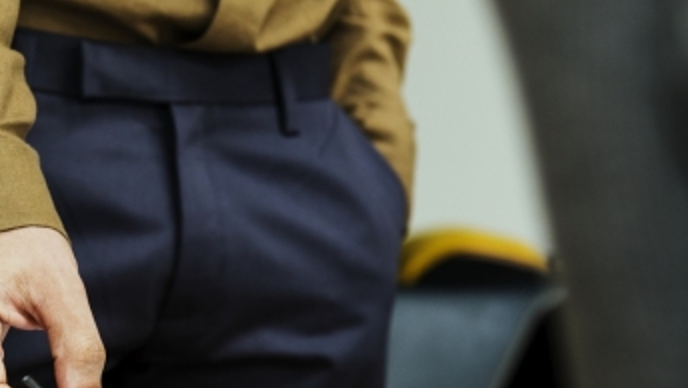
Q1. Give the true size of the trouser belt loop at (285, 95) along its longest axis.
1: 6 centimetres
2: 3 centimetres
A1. 1: 6 centimetres

